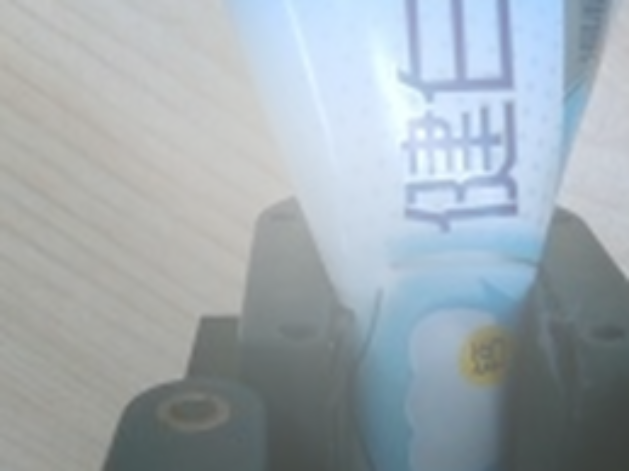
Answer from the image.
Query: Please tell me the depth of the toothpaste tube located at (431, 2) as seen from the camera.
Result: 7.2 cm
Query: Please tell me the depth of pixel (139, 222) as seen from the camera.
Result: 17.3 cm
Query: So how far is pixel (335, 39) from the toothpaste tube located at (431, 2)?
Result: 0.8 cm
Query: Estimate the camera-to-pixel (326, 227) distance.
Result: 7.9 cm
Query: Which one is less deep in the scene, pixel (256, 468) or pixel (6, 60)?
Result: Pixel (256, 468)
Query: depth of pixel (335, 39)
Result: 7.2 cm
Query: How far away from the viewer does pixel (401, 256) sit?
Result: 7.9 cm
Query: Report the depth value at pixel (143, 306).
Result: 17.4 cm
